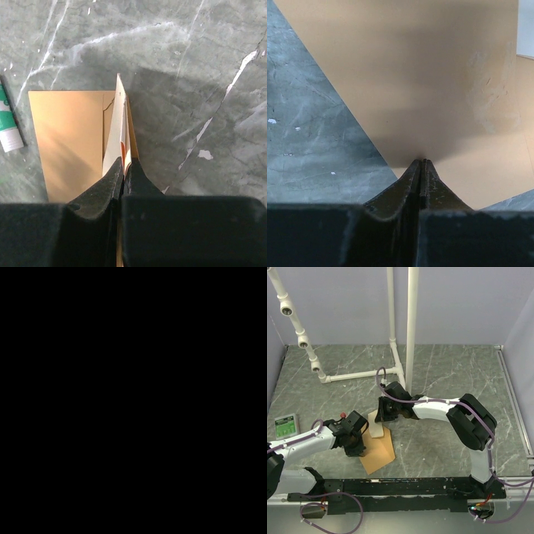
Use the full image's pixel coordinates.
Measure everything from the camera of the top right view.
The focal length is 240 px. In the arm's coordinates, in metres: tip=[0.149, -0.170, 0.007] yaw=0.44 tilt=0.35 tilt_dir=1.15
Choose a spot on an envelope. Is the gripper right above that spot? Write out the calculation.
Envelope: pixel (446, 83)
Spot straight below the gripper: (421, 161)
Offset right in the image ≈ 0.013 m
Offset up in the image ≈ 0.054 m
Image right, in the arm's axes = (cos(yaw), sin(yaw)) = (cos(0.44), sin(0.44)) = (0.905, 0.426)
Image up, in the arm's axes = (-sin(yaw), cos(yaw)) = (-0.426, 0.905)
Move = offset right * image right + offset up * image up = 0.013 * (0.905, 0.426) + 0.054 * (-0.426, 0.905) = (-0.011, 0.054) m
New position = tip + move = (0.149, -0.170) + (-0.011, 0.054) = (0.138, -0.116) m
Distance to move = sqrt((-0.011)^2 + 0.054^2) = 0.055 m
Lined up (within 0.02 m)? 0.055 >= 0.02, so no
